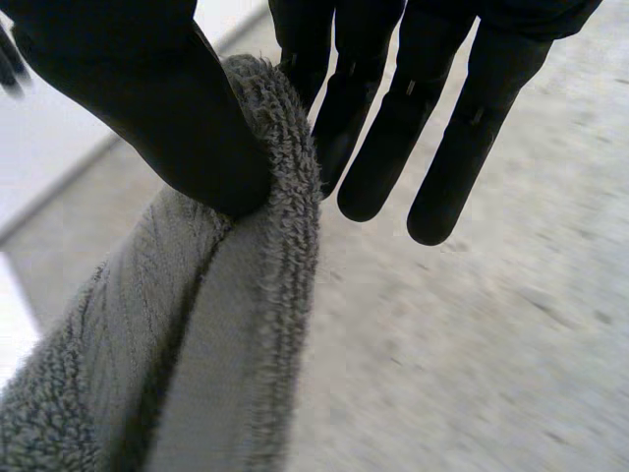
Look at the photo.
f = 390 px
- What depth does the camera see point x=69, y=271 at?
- 29.5 inches
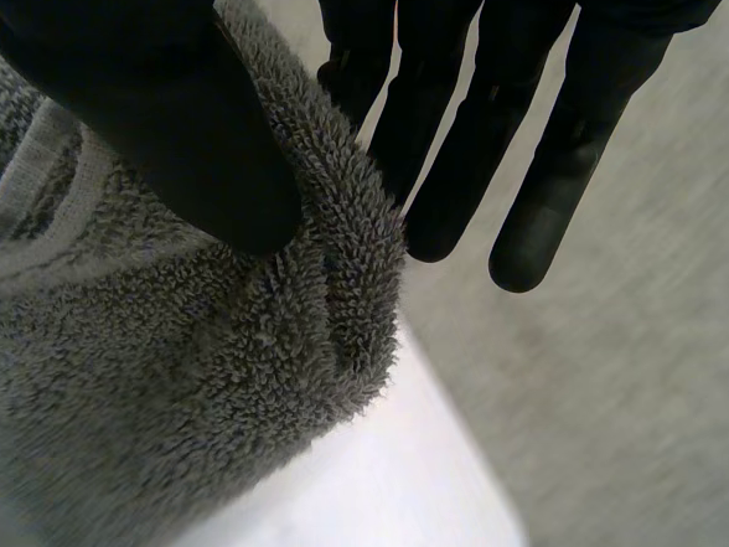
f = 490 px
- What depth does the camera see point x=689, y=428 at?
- 23.0 inches
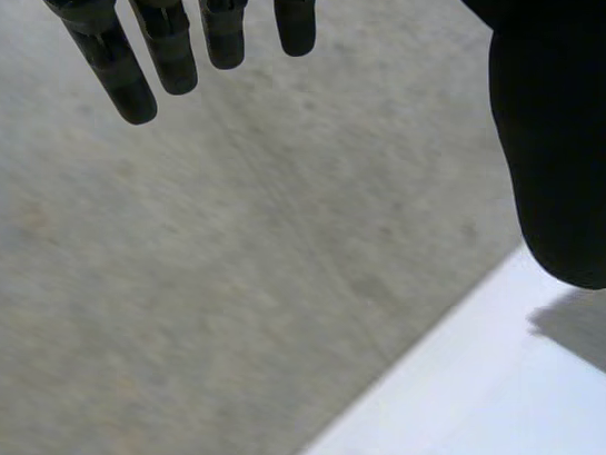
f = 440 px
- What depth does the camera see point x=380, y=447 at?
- 18.6 inches
